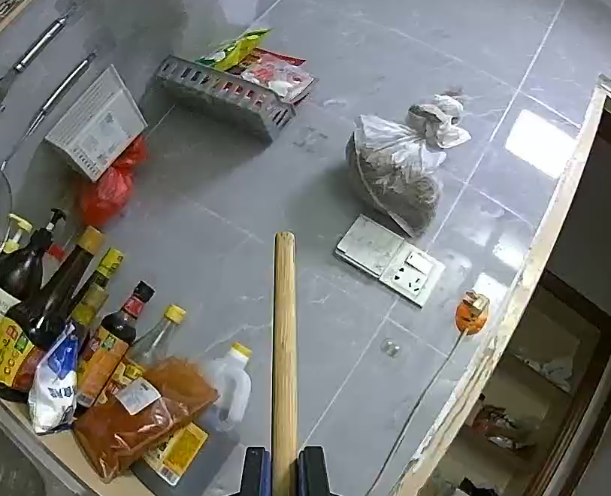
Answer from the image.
point <192, 255> camera depth = 785 millimetres.
point <518, 85> distance from lens = 897 millimetres.
closest to lens, point <84, 364> or point <555, 44> = Point <84, 364>.
point <541, 423> depth (from camera) = 1850 millimetres.
nearer of point <119, 422> and point <596, 38> = Point <119, 422>.
